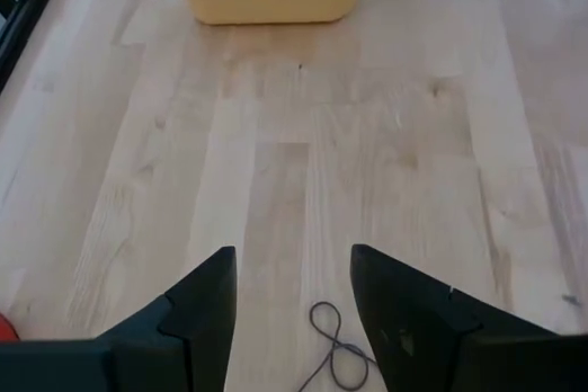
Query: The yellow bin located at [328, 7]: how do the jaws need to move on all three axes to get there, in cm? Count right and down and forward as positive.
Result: [6.0, -10.7, 31.2]
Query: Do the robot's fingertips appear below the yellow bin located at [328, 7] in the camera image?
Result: yes
